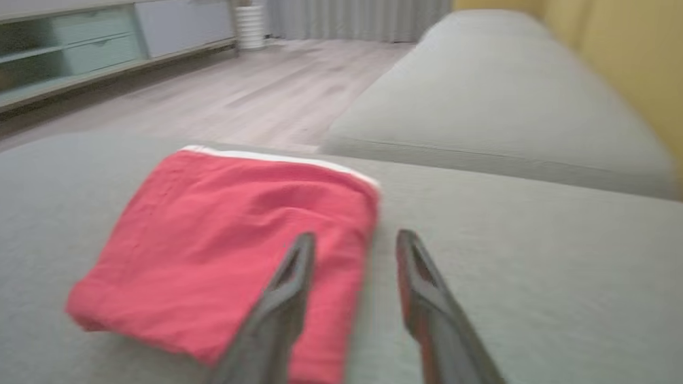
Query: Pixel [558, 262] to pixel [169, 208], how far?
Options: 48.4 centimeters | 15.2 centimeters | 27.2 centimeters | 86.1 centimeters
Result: 27.2 centimeters
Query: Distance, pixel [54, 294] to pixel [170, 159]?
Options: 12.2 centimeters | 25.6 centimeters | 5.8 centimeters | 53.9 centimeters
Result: 12.2 centimeters
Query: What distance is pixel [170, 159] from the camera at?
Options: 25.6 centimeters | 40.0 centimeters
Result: 25.6 centimeters
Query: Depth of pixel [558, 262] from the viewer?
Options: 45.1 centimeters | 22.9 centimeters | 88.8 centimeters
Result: 22.9 centimeters
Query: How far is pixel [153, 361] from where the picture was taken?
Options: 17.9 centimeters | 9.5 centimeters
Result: 17.9 centimeters
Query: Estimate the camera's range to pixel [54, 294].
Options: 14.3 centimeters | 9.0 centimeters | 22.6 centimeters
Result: 22.6 centimeters
